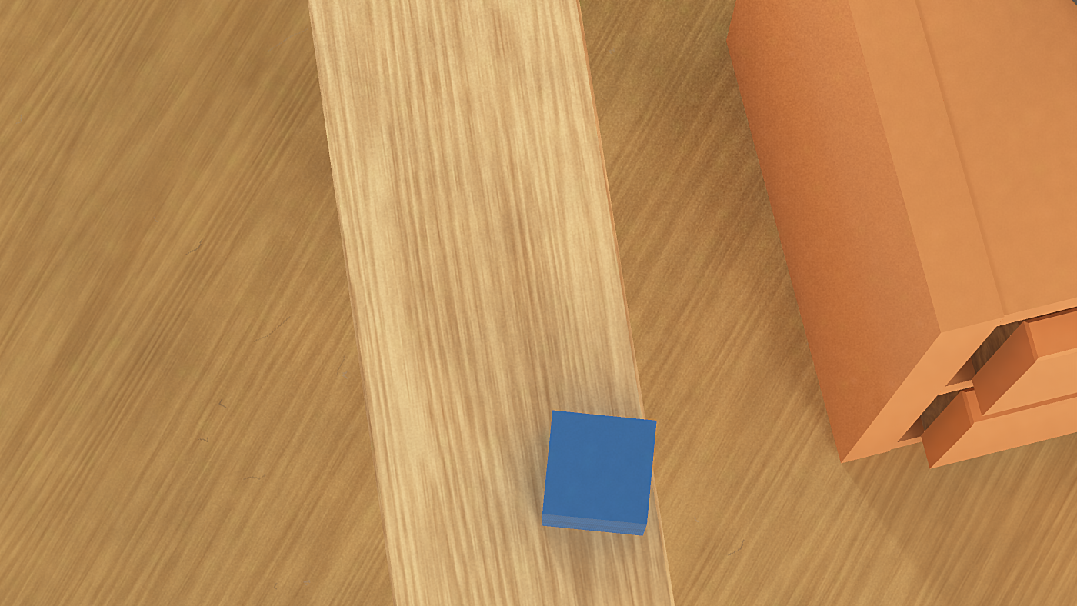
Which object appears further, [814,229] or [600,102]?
[600,102]

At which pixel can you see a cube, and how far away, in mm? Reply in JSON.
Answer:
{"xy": [598, 473], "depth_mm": 898}

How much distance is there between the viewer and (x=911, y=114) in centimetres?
87.3

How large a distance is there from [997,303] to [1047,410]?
159 millimetres

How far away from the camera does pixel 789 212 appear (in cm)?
110.0

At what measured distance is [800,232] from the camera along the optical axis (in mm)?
1085

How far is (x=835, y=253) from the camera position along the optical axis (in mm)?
1017

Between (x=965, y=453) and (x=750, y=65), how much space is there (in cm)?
15.4

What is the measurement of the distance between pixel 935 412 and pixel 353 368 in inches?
8.18

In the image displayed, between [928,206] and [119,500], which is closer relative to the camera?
[928,206]

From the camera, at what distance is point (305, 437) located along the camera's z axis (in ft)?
3.699

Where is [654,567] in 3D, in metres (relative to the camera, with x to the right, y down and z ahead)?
(0.034, 0.077, 0.923)

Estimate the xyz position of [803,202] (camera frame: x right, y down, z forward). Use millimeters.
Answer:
(88, -33, 1061)

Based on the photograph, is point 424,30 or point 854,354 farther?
point 854,354

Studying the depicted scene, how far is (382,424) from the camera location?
36.62 inches

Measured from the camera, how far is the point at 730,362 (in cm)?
113.3

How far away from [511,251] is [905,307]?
118 mm

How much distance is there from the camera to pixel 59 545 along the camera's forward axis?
1120 millimetres
